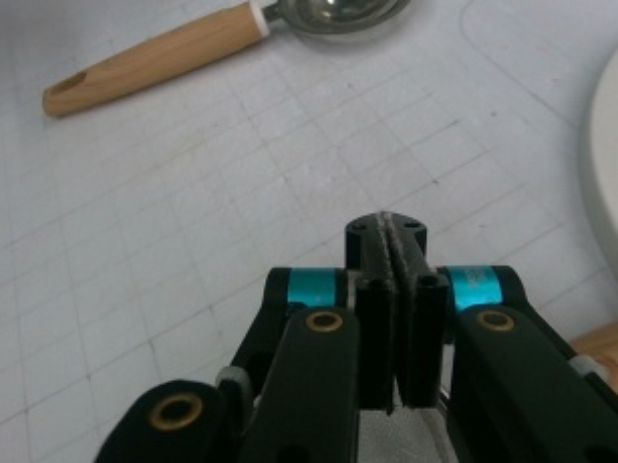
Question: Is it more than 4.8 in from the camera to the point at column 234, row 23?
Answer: Yes.

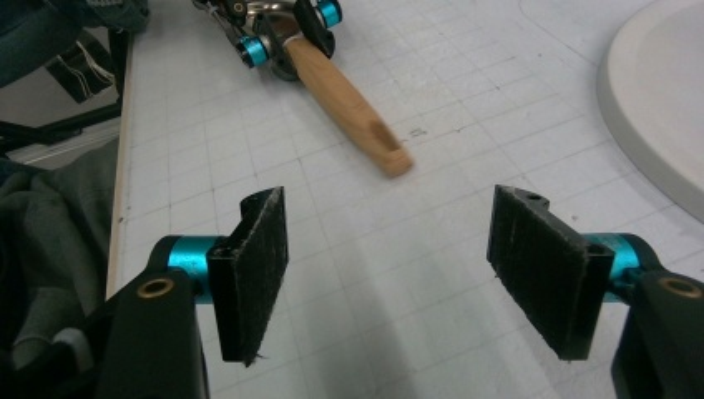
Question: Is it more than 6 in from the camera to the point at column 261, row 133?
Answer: Yes.

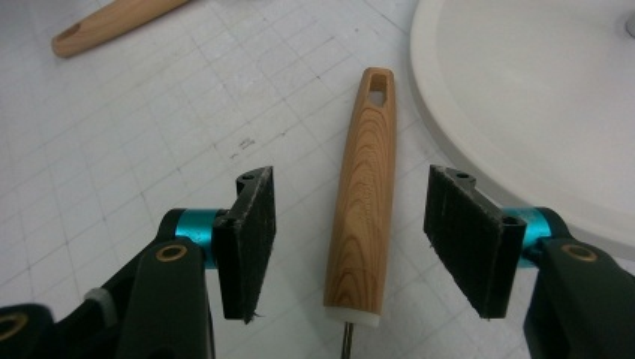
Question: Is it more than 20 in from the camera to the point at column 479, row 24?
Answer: No.

